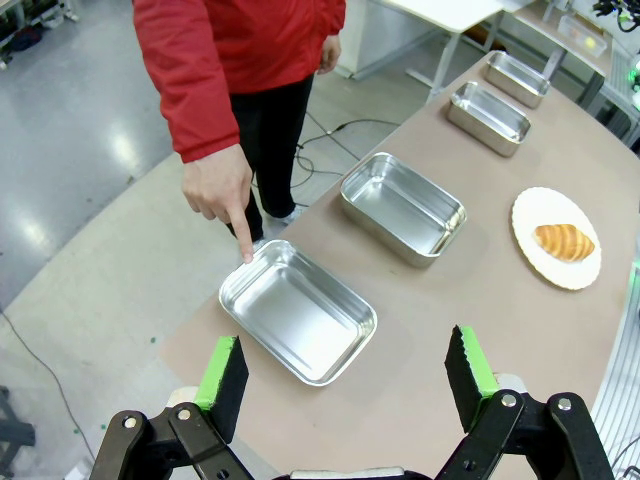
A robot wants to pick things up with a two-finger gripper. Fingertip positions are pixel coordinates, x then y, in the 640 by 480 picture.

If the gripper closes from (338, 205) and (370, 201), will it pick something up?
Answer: No

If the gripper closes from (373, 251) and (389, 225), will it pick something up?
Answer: Yes

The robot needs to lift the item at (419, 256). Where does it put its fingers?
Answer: [[378, 255], [393, 228]]

